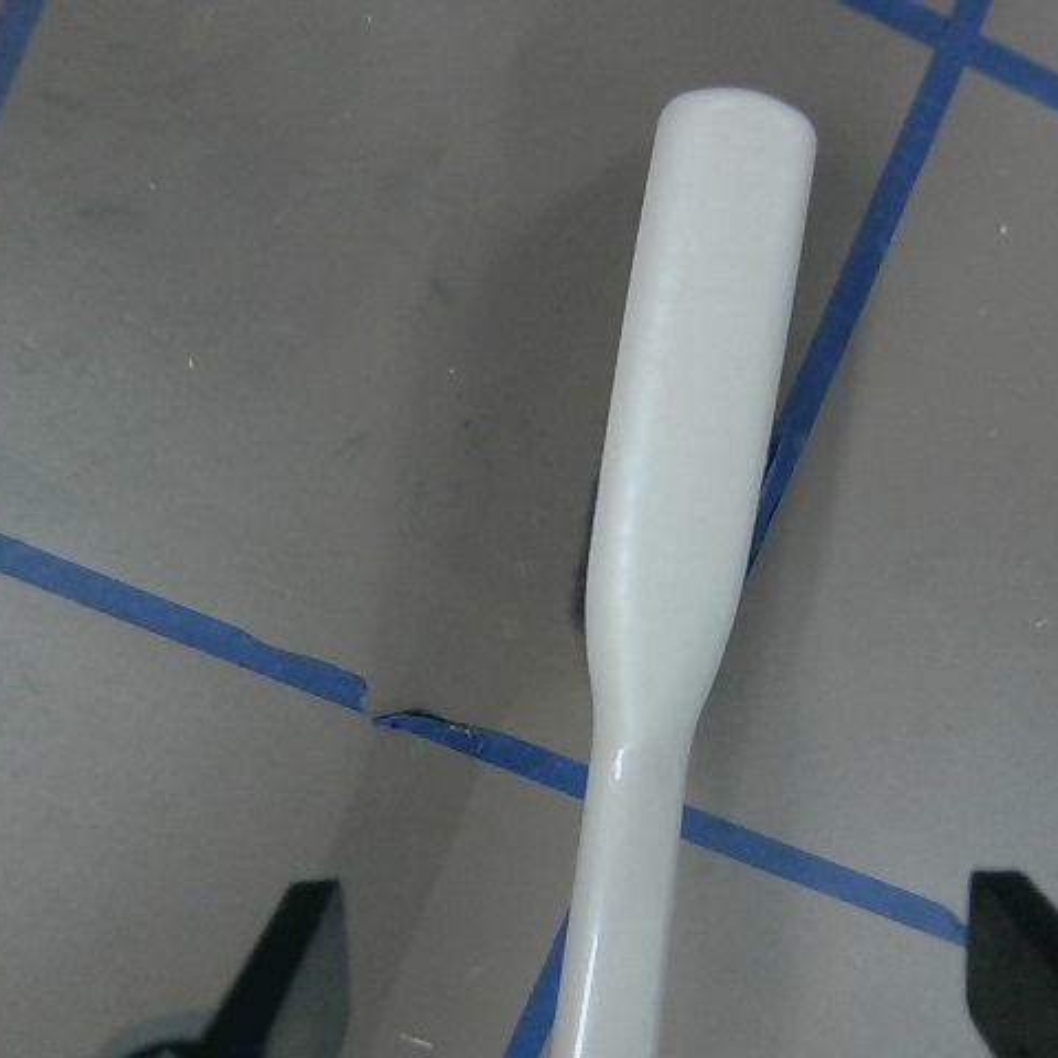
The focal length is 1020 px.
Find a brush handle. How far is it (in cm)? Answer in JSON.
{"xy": [735, 153], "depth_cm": 23.7}
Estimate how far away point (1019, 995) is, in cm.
12.9
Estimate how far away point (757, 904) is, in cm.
30.6
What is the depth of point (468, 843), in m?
0.297
